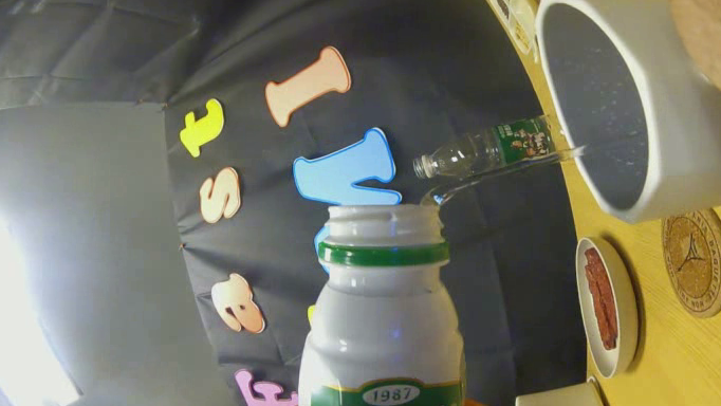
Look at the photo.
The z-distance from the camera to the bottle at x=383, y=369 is 8 cm.
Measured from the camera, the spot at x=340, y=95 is 89 cm away.
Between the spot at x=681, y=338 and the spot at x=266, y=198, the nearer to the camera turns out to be the spot at x=681, y=338.
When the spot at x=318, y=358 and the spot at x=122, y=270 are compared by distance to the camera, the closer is the spot at x=318, y=358.
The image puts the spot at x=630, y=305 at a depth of 24 cm.
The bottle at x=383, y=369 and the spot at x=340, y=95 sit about 90 cm from each other.
